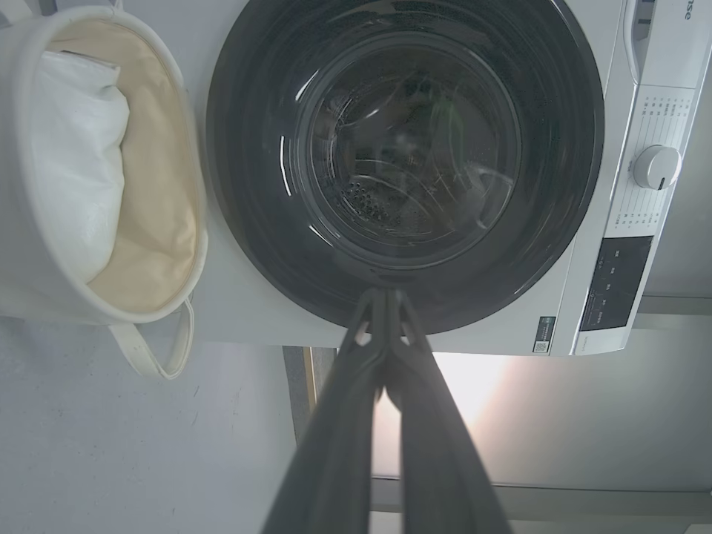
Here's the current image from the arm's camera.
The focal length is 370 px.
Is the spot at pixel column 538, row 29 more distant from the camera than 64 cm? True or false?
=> False.
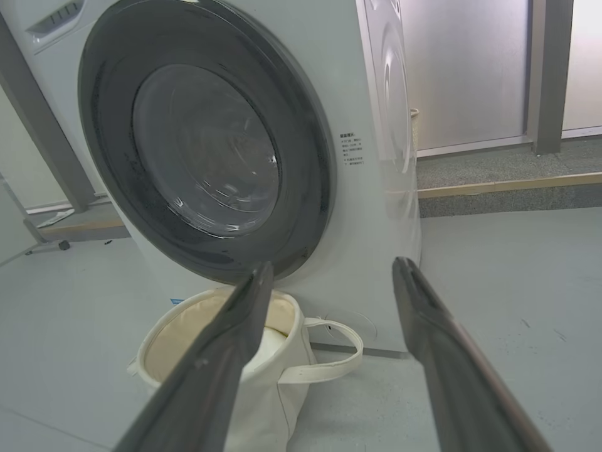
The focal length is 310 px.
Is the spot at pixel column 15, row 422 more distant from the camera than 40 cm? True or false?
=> True.
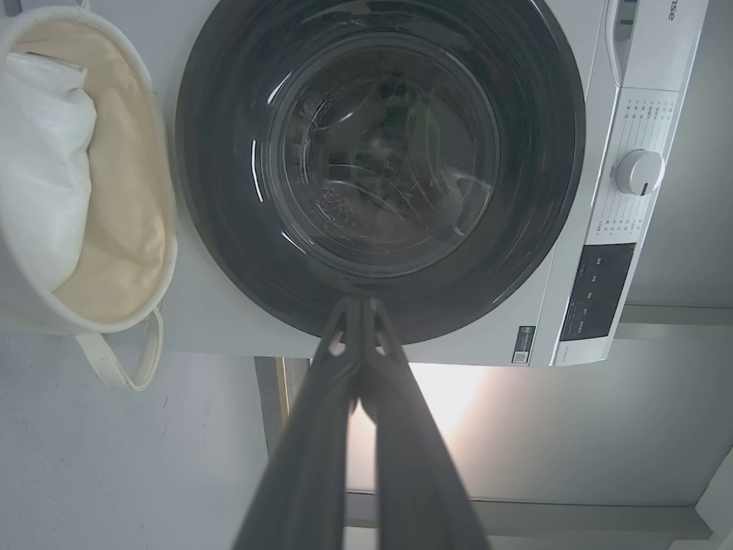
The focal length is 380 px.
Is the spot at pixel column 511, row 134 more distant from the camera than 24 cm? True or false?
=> True.
